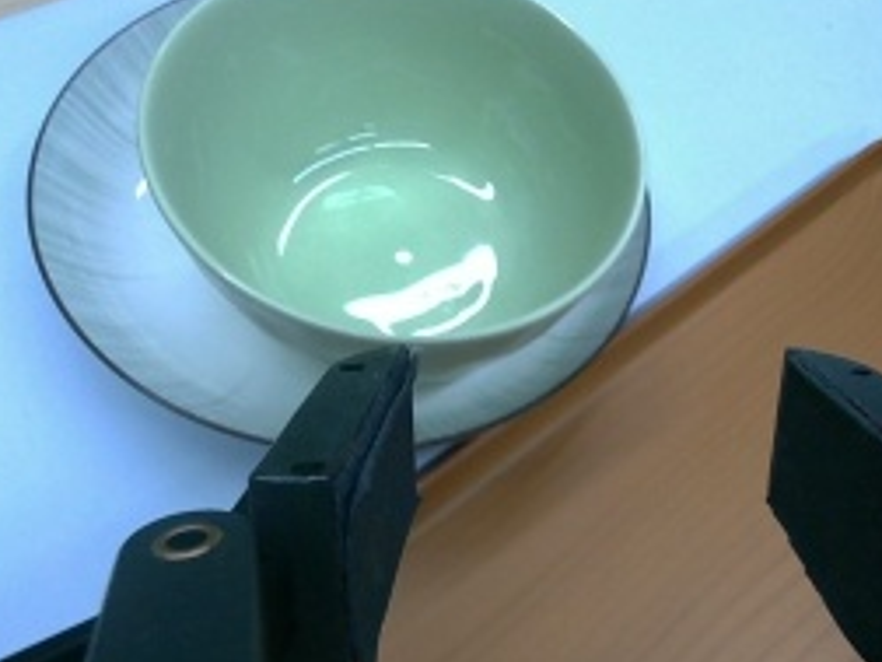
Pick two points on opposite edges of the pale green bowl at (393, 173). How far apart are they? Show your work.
Physical size ~ 12.3 cm
Edges: (145, 161), (642, 161)
Apparent size = 642 - 145 = 497 px
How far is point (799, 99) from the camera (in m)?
0.322
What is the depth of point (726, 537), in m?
0.226
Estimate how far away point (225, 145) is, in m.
0.215
